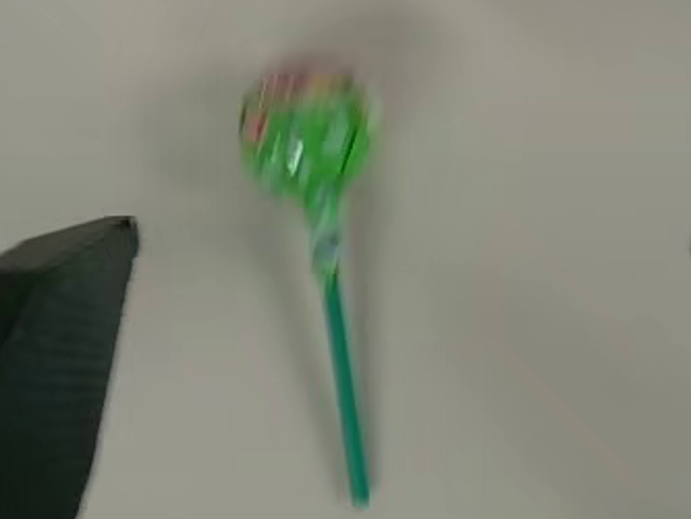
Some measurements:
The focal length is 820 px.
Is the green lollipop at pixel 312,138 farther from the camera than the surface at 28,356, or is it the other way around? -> The green lollipop at pixel 312,138.
